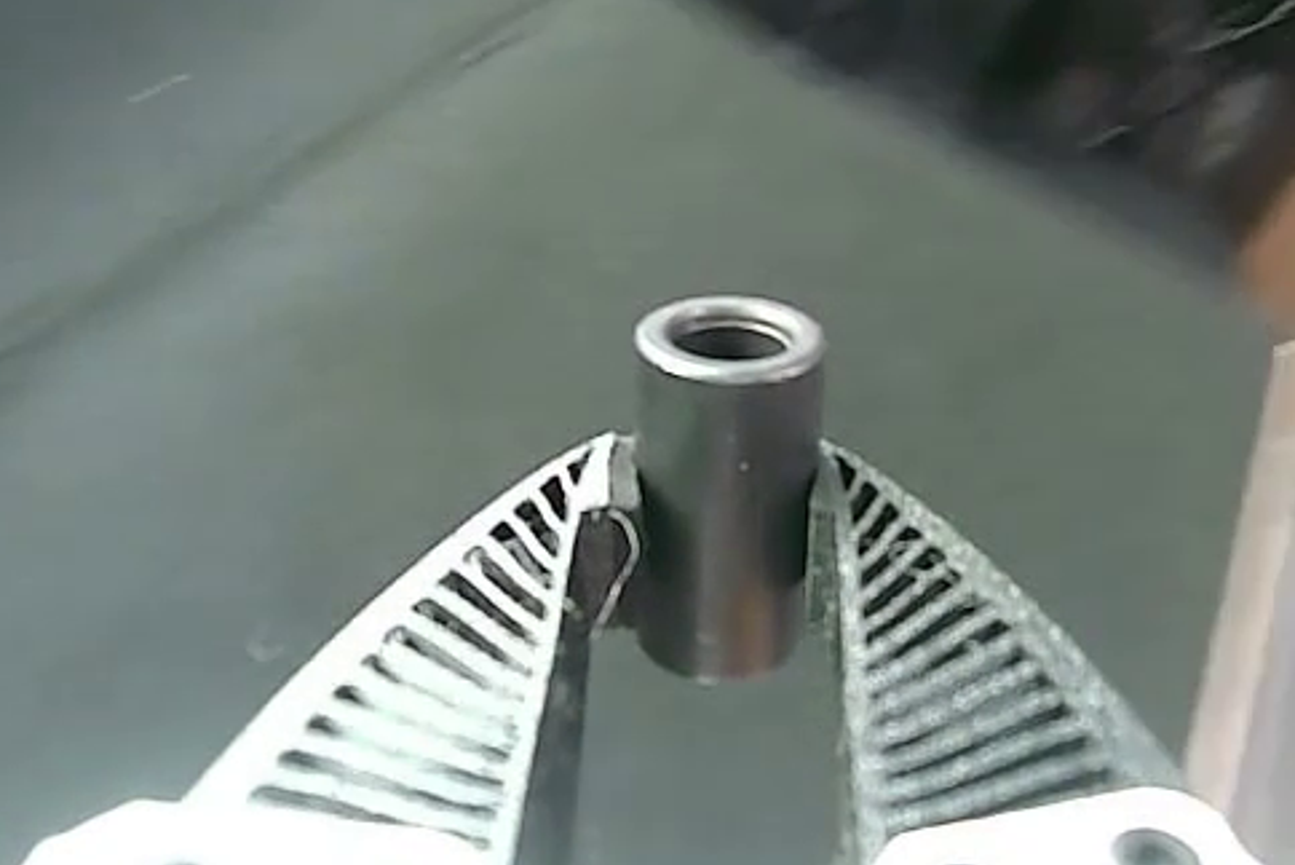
* **the dark sleeve physical width (centimeters):** 2
* **depth at the dark sleeve (centimeters):** 12
* **longest extent of the dark sleeve (centimeters):** 4
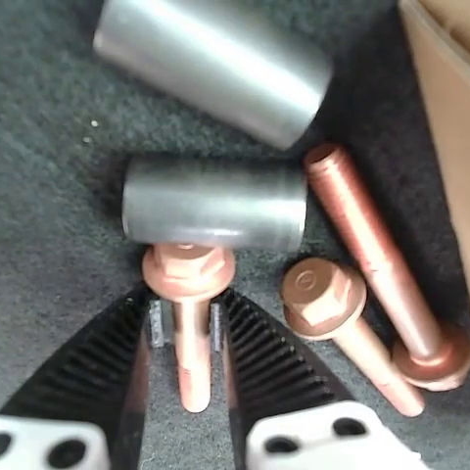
* **depth at the dark sleeve (centimeters):** 9
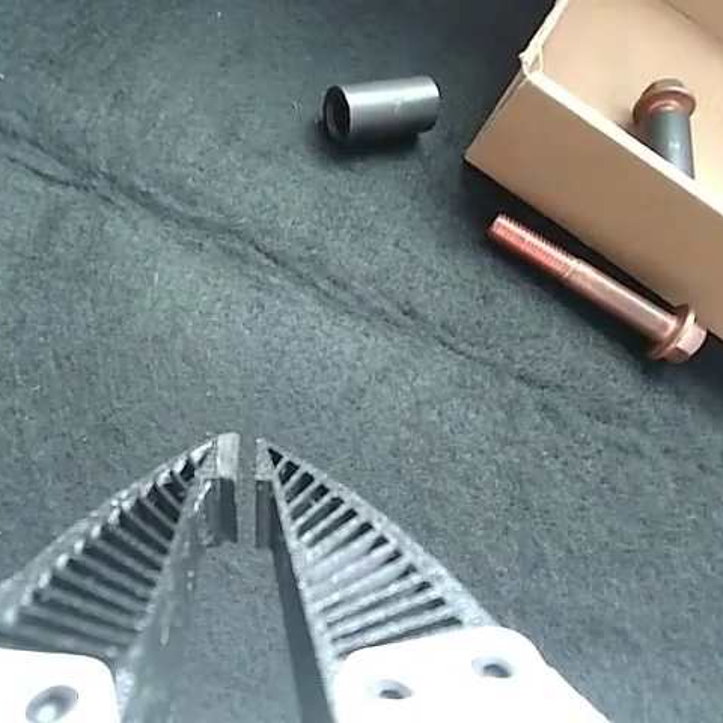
* **depth at the loose copper bolt (centimeters):** 23
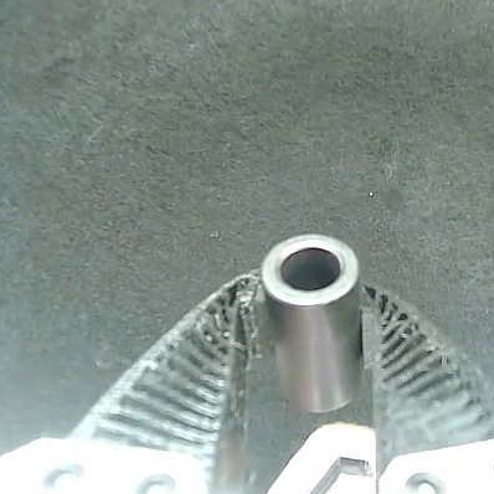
* **depth at the dark metal sleeve (centimeters):** 12
